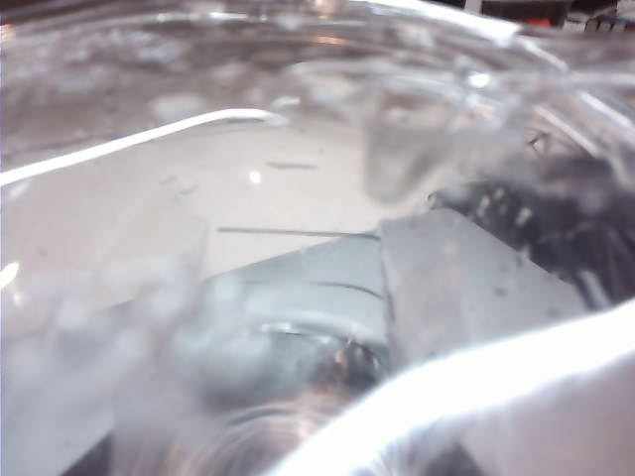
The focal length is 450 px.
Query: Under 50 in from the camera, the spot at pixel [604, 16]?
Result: Yes.
